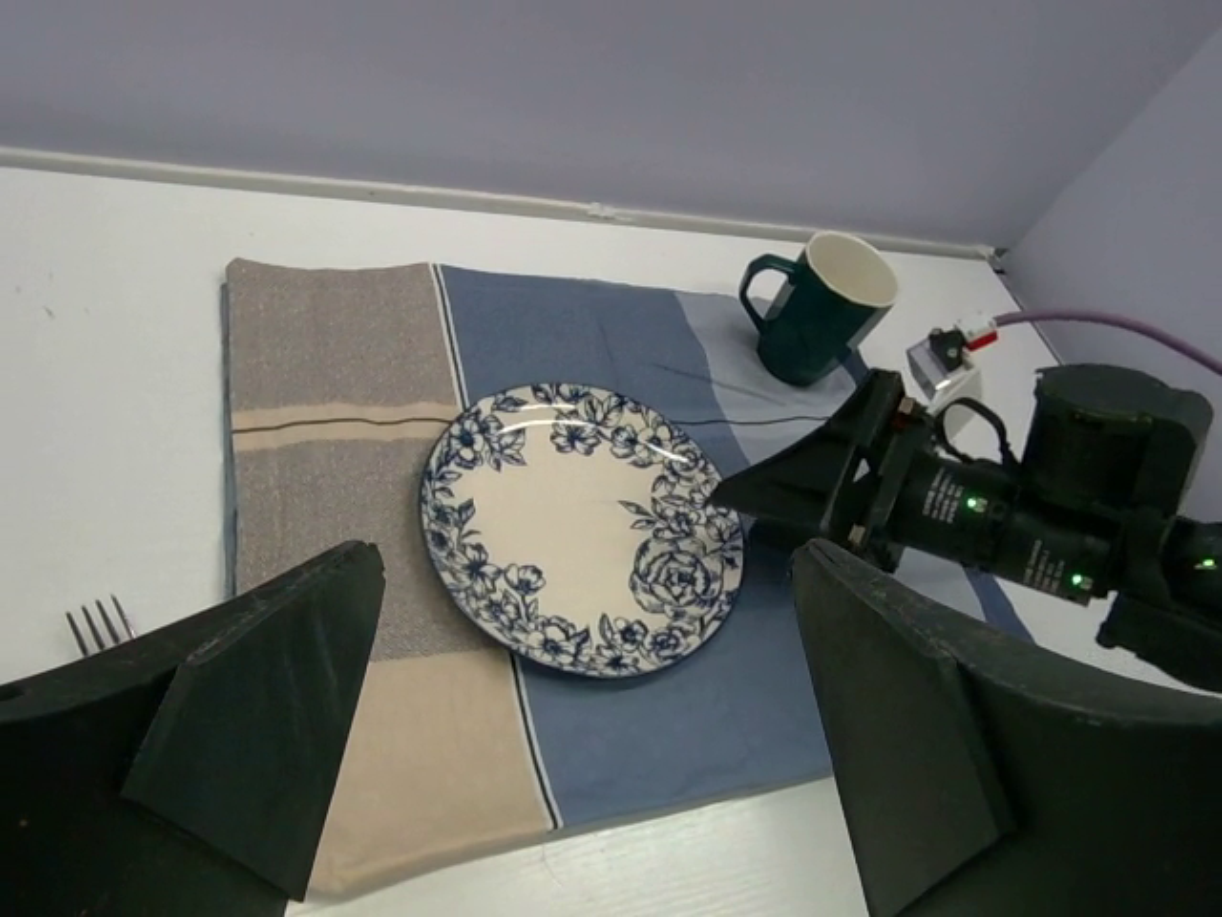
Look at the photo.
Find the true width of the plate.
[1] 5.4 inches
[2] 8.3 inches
2
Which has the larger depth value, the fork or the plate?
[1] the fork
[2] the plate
2
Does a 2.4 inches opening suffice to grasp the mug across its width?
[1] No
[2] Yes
1
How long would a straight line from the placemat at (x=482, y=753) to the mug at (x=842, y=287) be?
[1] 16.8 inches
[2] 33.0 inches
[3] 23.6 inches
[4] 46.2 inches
1
